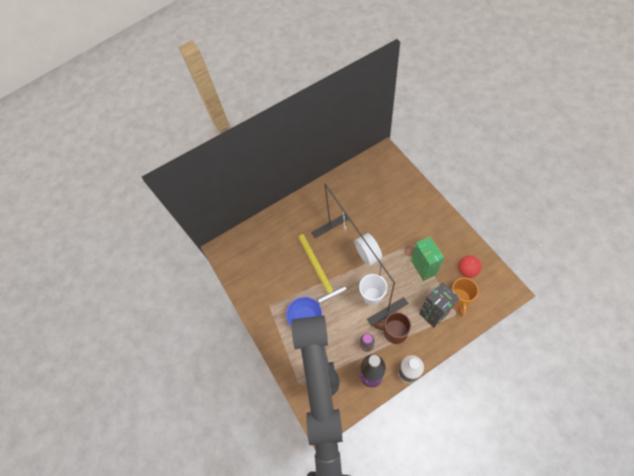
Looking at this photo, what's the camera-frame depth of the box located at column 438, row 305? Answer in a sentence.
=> It's 1.34 m away.
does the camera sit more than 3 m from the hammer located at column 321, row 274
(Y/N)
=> N.
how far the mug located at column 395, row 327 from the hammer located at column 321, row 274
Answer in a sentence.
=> They're about 0.33 m apart.
